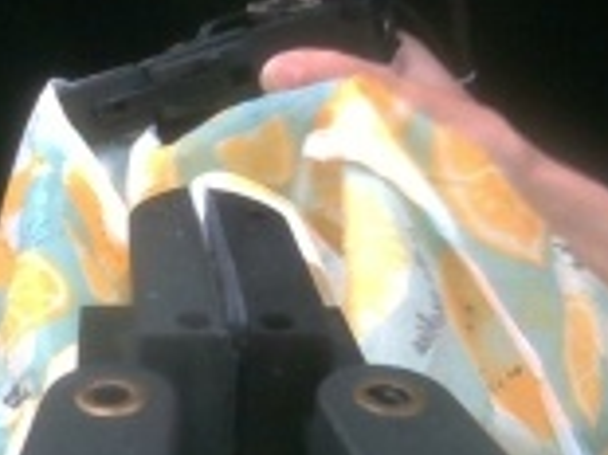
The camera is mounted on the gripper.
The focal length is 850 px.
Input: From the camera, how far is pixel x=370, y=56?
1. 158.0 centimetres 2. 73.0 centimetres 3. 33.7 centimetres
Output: 3
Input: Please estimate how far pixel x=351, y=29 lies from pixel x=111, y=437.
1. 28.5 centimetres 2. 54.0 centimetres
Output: 1
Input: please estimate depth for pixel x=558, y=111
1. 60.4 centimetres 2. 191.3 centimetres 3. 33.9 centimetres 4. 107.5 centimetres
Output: 4
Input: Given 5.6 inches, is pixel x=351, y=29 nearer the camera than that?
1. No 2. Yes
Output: 1
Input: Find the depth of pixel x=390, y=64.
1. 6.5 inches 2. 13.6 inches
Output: 2
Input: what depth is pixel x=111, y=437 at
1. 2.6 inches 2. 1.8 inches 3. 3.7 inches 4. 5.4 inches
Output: 1
